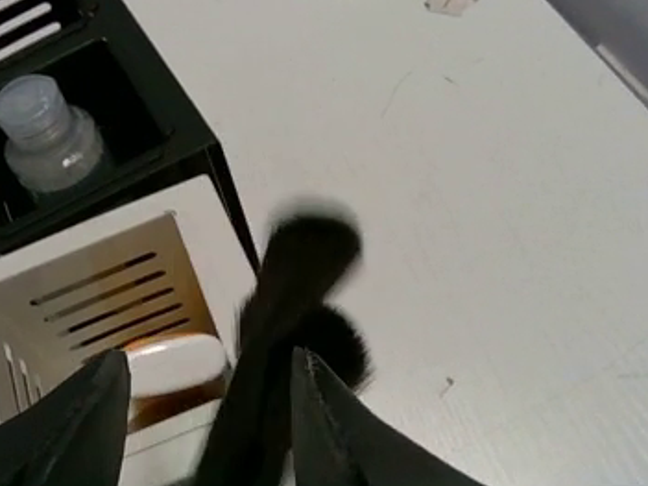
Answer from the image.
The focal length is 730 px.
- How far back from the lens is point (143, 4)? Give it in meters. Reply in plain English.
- The camera's distance to point (143, 4) comes out to 0.533m.
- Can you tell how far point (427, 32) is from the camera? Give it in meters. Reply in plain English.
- Point (427, 32) is at a depth of 0.477m.
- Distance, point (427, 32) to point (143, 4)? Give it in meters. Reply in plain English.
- Straight-line distance, point (427, 32) to point (143, 4): 0.210m.
